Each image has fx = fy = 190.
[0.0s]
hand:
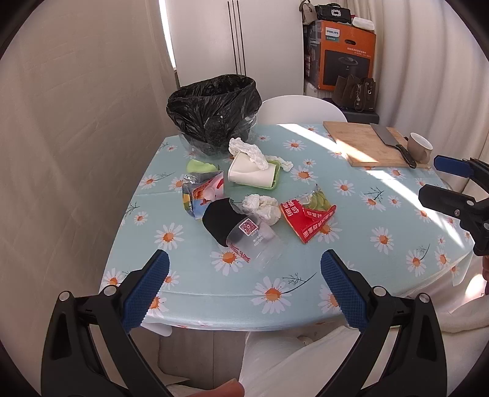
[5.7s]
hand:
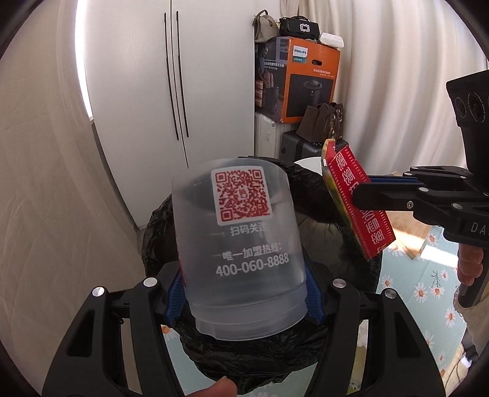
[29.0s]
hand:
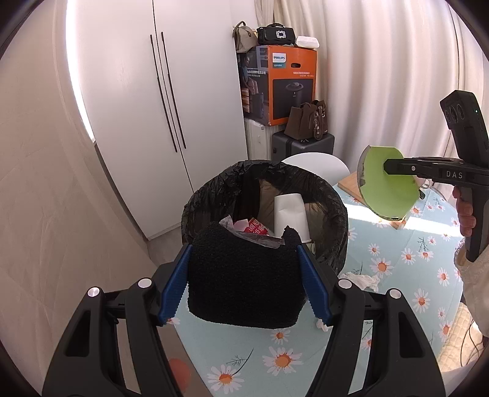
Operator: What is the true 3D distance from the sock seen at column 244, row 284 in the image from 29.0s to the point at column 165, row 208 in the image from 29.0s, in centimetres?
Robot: ~136.0 centimeters
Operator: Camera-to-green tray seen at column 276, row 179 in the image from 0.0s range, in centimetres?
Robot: Maybe 40.0 centimeters.
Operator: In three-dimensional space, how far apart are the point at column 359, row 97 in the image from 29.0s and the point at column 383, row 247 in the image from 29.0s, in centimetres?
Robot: I'd say 94.8 centimeters.
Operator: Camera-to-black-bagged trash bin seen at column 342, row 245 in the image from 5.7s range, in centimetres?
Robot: Maybe 20.1 centimeters.
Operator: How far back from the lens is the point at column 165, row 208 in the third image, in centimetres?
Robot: Roughly 132.6 centimeters from the viewpoint.
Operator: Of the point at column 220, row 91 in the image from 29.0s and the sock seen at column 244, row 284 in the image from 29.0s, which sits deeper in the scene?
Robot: I'd go with the point at column 220, row 91 in the image from 29.0s.
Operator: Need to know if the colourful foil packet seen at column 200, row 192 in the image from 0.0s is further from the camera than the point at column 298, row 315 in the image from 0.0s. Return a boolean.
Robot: True
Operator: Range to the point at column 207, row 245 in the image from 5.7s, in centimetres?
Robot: It's roughly 6.3 centimeters from the lens.
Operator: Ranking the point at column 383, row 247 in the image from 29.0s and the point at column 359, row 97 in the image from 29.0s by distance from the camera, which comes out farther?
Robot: Looks like the point at column 359, row 97 in the image from 29.0s.
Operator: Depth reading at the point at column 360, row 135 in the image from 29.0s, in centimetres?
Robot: Its depth is about 97.7 centimeters.
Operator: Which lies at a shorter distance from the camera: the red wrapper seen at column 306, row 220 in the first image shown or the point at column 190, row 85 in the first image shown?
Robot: The closer one is the red wrapper seen at column 306, row 220 in the first image shown.
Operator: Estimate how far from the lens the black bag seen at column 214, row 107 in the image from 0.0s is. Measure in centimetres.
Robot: That's 37.7 centimeters.
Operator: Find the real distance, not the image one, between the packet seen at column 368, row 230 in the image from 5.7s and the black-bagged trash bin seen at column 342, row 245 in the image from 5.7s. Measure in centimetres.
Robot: Best guess: 10.1 centimeters.
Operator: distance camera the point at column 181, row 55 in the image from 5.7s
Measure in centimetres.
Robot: 74.4 centimeters from the camera.
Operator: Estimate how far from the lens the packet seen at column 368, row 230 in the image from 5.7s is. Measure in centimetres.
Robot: 11.1 centimeters.
